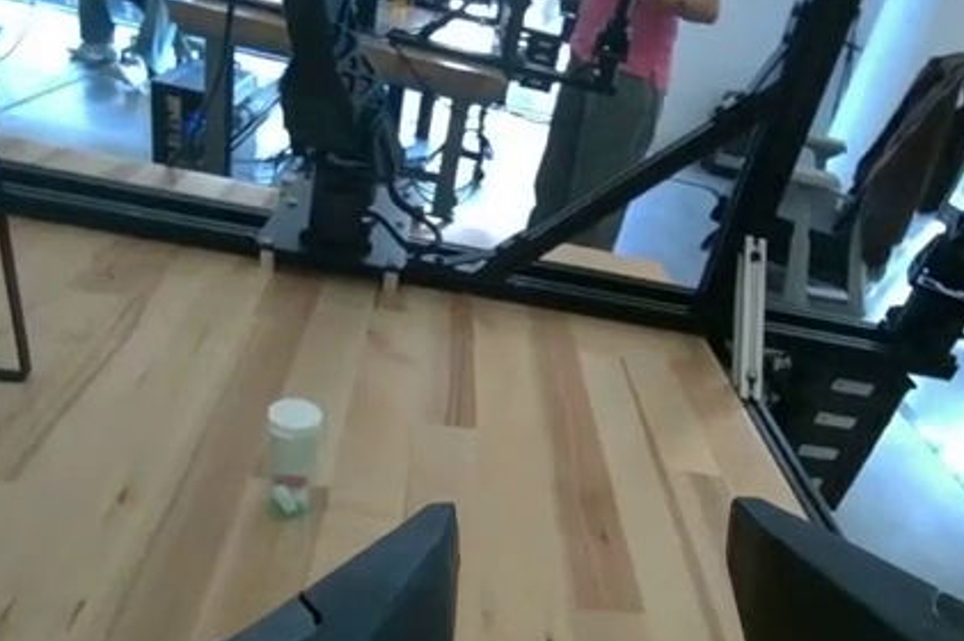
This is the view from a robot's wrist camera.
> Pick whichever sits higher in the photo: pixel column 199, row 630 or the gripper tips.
the gripper tips
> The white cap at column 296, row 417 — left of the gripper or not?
yes
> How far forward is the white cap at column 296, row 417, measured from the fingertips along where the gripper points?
10.0 in
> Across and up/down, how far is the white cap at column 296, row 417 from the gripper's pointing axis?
left by 5.0 in, then down by 3.1 in
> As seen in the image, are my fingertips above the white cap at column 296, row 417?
no
